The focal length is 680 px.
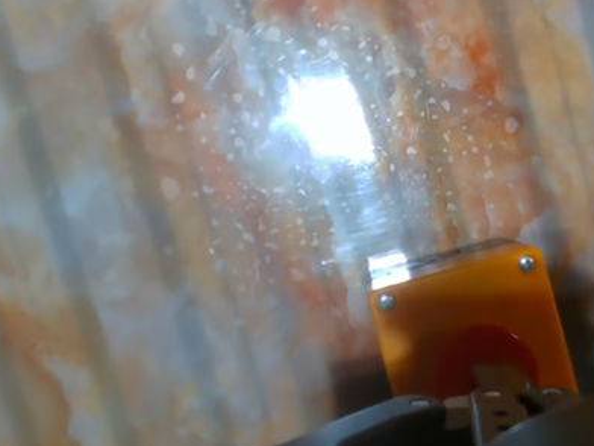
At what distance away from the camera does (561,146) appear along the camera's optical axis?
32.0cm

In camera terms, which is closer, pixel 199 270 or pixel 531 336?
pixel 531 336

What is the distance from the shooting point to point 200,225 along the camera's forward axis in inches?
13.25

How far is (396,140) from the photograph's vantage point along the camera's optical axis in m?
0.326

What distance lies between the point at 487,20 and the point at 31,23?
0.213 m

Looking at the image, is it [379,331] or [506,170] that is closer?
[379,331]

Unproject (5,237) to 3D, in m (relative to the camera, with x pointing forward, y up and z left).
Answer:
(0.345, -0.007, 0.136)

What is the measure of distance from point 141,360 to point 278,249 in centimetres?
8.4

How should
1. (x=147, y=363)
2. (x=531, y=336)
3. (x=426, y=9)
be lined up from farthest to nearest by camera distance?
(x=147, y=363)
(x=426, y=9)
(x=531, y=336)

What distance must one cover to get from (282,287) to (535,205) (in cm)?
13.0

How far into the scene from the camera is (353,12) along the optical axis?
0.324 m

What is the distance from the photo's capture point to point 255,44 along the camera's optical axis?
0.329 meters

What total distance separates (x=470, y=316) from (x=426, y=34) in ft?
0.458

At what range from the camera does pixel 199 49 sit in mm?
331

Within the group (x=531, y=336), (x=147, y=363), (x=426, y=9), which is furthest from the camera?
(x=147, y=363)

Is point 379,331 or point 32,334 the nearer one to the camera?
point 379,331

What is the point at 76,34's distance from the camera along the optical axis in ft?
1.101

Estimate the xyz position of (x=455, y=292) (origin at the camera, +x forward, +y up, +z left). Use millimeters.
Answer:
(264, -27, -62)

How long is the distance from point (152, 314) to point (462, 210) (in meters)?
0.158

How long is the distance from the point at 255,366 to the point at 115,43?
166 millimetres

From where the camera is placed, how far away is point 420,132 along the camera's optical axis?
12.80 inches

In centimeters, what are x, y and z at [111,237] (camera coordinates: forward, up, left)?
(34.0, -0.7, 8.7)

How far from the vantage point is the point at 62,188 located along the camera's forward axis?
0.341 meters
